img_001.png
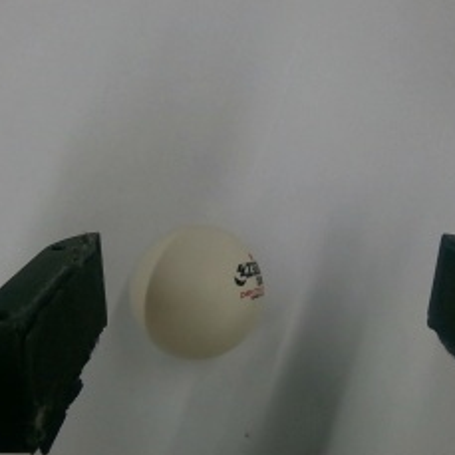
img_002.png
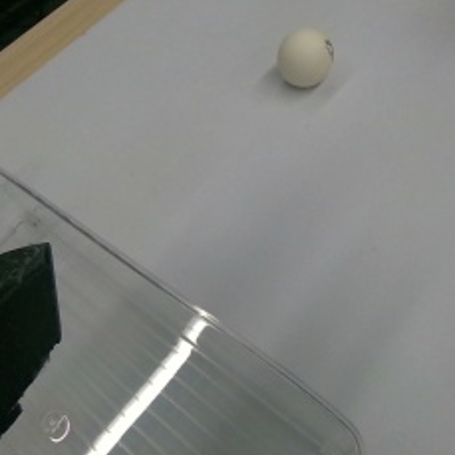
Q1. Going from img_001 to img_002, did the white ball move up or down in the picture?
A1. Up.

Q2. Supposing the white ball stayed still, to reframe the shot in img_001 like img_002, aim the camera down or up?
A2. Down.

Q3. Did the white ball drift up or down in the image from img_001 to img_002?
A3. Up.

